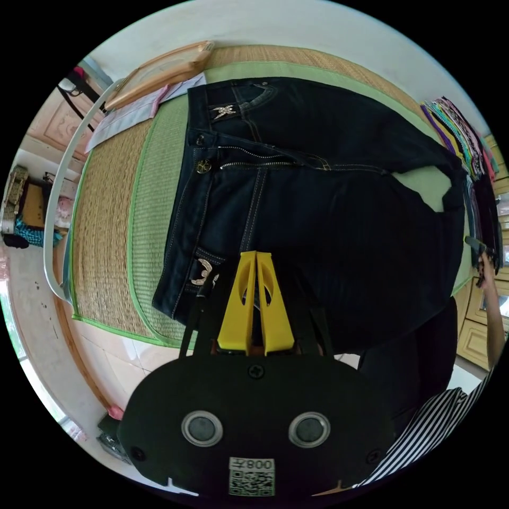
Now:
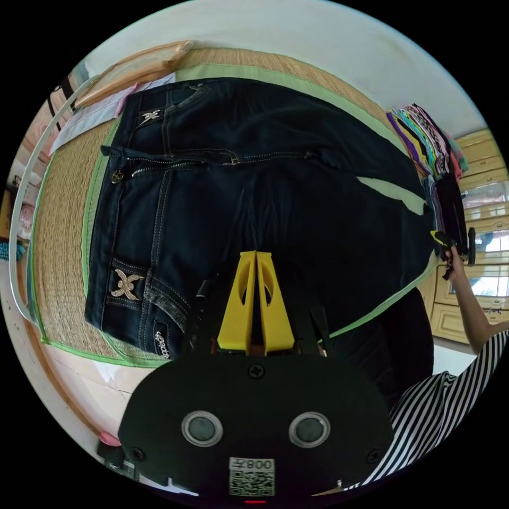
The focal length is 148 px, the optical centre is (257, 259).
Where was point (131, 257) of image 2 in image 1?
[217, 249]
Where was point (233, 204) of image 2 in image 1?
[325, 209]
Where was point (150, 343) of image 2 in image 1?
hidden
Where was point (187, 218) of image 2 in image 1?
[284, 218]
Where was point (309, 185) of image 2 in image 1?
[386, 198]
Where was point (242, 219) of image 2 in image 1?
[332, 224]
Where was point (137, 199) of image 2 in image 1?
[228, 193]
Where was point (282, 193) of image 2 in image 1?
[365, 204]
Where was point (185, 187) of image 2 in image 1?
[280, 187]
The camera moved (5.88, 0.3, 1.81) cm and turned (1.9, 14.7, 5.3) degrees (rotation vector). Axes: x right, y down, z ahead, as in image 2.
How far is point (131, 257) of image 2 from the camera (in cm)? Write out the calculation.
In image 1: (217, 249)
Lens distortion: too large to triangulate
Estimated depth ≈ 13.1 cm
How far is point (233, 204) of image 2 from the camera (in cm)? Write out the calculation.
In image 1: (325, 209)
Lens distortion: too large to triangulate
Estimated depth ≈ 15.7 cm
